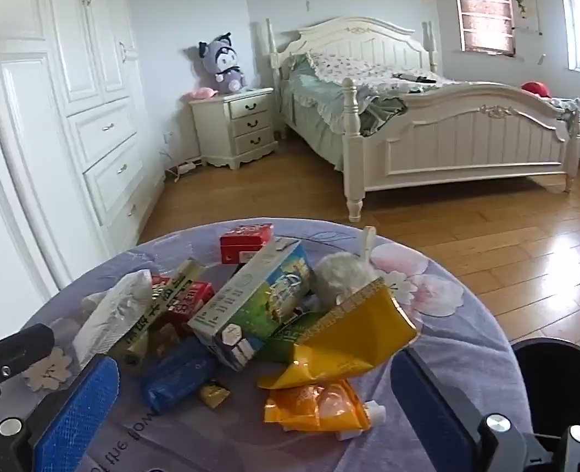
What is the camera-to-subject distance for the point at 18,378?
10.14 inches

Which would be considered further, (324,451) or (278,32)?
(278,32)

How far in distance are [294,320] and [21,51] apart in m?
1.103

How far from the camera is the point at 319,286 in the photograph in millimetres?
308

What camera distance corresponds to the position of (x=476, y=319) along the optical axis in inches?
11.45

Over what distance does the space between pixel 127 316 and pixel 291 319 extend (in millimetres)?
146

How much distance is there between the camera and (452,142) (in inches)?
63.47

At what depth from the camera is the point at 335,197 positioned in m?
1.965

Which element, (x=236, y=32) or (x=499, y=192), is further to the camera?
(x=236, y=32)

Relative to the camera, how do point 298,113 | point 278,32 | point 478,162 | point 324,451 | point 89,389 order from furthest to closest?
point 278,32
point 298,113
point 478,162
point 324,451
point 89,389

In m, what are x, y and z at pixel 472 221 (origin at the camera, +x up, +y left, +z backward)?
(0.086, -0.951, -1.581)

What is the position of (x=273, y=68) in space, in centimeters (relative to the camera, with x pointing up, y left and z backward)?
(170.0, 12.7, -314.1)

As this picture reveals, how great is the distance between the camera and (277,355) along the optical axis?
0.281m

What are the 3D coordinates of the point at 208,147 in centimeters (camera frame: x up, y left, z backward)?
(76.3, 68.0, -275.9)

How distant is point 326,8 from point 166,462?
3806 mm

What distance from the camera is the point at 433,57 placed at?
328.2 centimetres

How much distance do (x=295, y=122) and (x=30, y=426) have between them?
2893mm

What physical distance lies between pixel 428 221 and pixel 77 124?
165.4 centimetres

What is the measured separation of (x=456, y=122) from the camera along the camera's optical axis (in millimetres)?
1560

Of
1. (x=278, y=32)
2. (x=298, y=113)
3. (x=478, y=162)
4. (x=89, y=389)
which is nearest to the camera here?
(x=89, y=389)

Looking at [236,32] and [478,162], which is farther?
[236,32]

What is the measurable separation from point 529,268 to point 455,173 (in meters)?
0.695

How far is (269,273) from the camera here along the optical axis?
277mm
